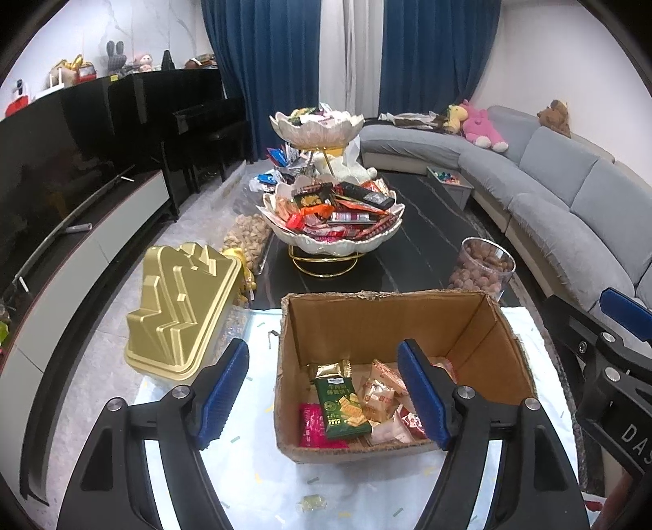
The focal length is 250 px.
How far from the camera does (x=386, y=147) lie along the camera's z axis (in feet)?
5.14

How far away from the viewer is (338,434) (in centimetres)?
22.8

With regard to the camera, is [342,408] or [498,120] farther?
[498,120]

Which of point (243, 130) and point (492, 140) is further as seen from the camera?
point (243, 130)

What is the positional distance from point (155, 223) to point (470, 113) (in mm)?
2810

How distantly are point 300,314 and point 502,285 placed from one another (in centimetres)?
29.6

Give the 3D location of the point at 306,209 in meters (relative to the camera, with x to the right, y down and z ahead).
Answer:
(-0.030, -0.123, 0.443)

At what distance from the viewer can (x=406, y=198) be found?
756mm

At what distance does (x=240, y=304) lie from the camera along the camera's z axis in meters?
0.36

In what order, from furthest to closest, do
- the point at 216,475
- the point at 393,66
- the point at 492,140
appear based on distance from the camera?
1. the point at 393,66
2. the point at 492,140
3. the point at 216,475

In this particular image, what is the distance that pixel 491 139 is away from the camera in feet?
5.02

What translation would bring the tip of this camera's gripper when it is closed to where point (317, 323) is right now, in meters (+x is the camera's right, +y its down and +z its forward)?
(-0.006, 0.015, 0.138)

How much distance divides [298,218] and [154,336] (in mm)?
299

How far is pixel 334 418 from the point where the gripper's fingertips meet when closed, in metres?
0.16

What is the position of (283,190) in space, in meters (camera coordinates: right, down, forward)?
(-0.088, -0.193, 0.531)

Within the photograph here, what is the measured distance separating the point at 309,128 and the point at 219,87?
2463mm

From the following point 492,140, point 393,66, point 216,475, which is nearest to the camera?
point 216,475

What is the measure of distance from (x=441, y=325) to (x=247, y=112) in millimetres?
2590

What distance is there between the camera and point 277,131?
17.11 inches

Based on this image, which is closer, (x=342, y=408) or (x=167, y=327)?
(x=167, y=327)

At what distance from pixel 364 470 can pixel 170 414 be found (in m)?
0.28

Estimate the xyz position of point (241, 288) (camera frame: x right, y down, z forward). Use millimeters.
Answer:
(-123, 17, 365)

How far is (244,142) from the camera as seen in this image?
212.0 cm

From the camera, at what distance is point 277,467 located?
23.7 cm

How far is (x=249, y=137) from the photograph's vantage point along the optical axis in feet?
7.18

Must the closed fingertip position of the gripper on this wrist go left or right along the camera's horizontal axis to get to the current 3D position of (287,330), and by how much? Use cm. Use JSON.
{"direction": "left", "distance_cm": 3.3}

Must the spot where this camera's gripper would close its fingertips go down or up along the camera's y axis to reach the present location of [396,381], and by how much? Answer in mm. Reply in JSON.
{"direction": "down", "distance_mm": 95}
